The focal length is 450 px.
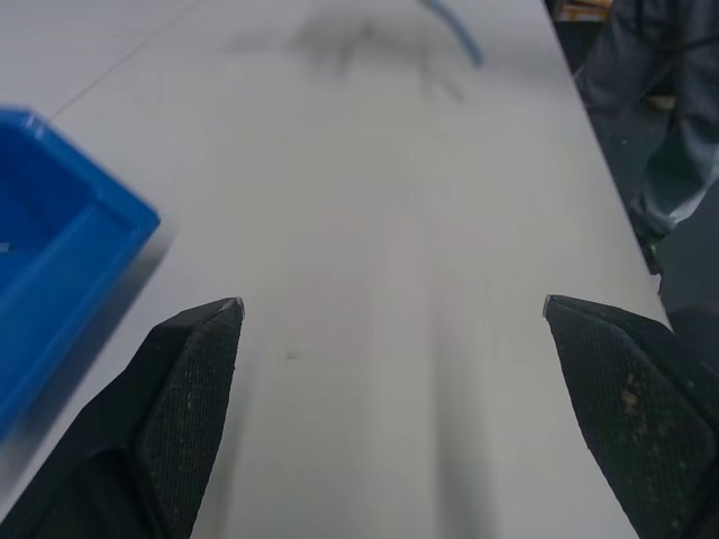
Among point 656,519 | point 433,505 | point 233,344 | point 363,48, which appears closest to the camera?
point 656,519

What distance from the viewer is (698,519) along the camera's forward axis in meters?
0.060

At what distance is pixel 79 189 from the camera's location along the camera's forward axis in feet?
0.632

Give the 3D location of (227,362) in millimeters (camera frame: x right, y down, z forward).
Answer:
(-28, 19, 92)

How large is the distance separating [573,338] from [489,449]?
8.7cm

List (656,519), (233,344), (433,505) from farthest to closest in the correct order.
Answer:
(433,505), (233,344), (656,519)

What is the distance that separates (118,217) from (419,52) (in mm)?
309

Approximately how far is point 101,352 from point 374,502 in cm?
13.1

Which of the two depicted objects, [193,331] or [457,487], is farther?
[457,487]

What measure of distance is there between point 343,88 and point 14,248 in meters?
0.251

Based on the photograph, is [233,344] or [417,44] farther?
[417,44]

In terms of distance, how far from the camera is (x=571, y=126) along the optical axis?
1.047 feet

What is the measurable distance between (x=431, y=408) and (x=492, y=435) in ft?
0.080

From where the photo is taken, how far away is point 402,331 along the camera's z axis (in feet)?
0.649

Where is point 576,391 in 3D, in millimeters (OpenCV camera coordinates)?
(45, 25, 91)

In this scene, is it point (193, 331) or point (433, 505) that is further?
point (433, 505)

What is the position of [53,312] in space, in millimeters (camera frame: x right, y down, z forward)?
(-112, 16, 160)

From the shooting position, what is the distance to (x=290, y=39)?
1.393 ft

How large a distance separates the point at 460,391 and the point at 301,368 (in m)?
0.065

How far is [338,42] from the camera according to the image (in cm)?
41.6

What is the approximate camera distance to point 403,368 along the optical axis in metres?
0.186

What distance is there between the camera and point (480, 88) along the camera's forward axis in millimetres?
352

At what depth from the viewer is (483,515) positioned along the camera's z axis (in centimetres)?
14.7
